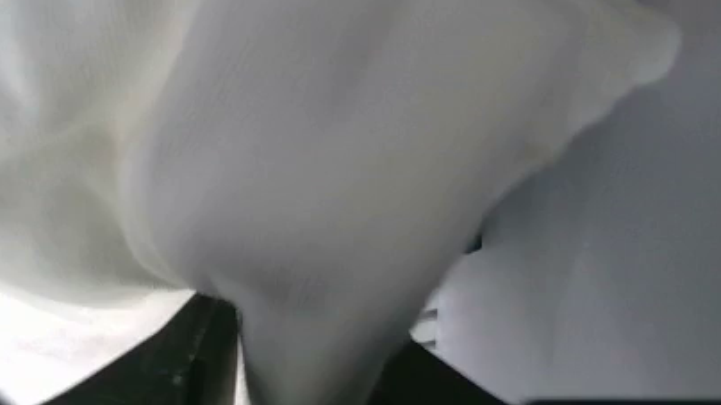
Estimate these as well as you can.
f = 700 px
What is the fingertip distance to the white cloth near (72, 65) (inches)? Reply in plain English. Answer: Distance from the claw tips to the white cloth near (72, 65) is estimated at 2.6 in.
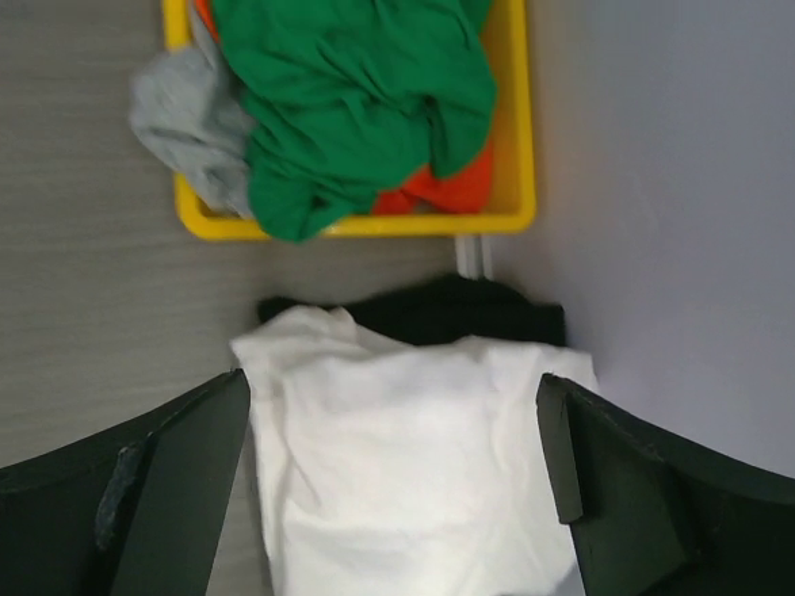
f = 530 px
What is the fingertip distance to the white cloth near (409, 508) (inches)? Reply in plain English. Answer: Distance from the claw tips to the white cloth near (409, 508) is estimated at 8.6 in.
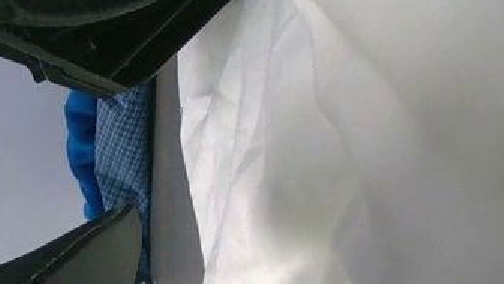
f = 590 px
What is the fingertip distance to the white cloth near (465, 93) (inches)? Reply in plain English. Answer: Distance from the claw tips to the white cloth near (465, 93) is estimated at 3.1 in.
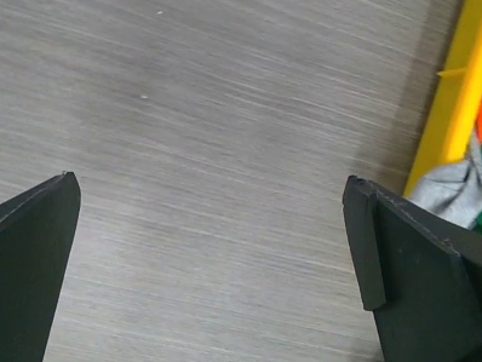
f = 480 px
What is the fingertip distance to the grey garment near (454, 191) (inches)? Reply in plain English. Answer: Distance from the claw tips to the grey garment near (454, 191) is estimated at 9.3 in.
